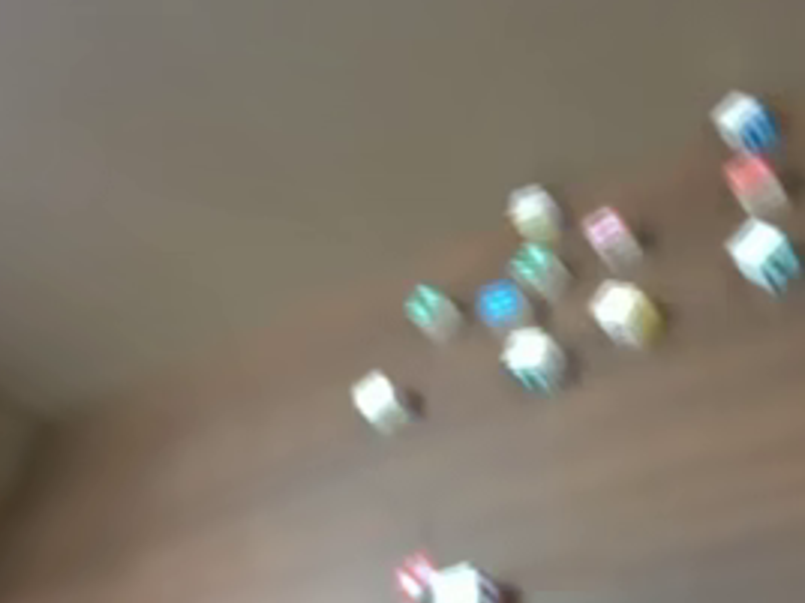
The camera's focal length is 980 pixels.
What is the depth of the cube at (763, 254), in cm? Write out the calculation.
Physical size ≈ 5.0 cm
Endpoints: (739, 230), (790, 281)
Apparent size = √((790 - 739)² + (281 - 230)²) = 72 px
Distance from the camera = focal length × physical size / apparent size = 980 × 5.0 / 72 = 68.1 cm
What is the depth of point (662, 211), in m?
0.79
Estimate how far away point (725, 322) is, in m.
0.69
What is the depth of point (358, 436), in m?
0.84
